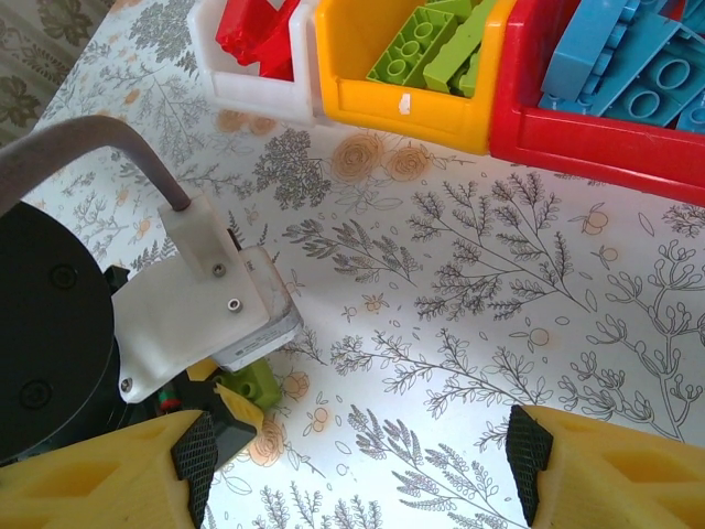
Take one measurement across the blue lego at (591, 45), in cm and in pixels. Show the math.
Actual span: about 2.4 cm
Opposite edges: (565, 32), (612, 56)
Span in the image = sqrt((612 - 565)^2 + (56 - 32)^2) = 53 px
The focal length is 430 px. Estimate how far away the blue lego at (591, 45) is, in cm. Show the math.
Depth = focal length * actual span / span in the image = 430 * 2.4 / 53 = 19.5 cm
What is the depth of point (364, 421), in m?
0.243
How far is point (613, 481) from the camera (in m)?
0.060
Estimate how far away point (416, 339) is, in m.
0.245
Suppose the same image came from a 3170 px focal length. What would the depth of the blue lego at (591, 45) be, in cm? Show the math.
Depth = focal length * actual span / span in the image = 3170 * 2.4 / 53 = 143.5 cm
